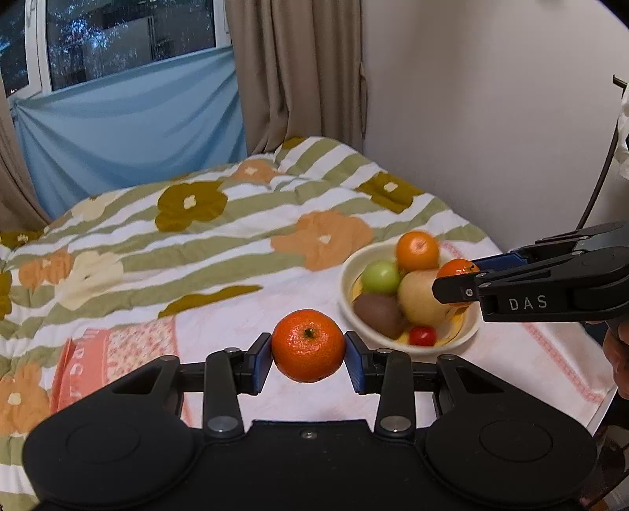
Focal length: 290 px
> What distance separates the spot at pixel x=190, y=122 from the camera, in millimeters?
1198
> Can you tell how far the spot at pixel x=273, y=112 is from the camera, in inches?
42.7
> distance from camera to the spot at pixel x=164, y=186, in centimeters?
94.4
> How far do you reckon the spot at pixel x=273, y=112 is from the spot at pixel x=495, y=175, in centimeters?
90.2
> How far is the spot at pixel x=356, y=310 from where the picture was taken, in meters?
0.340
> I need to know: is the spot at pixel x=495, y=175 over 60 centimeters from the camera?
yep
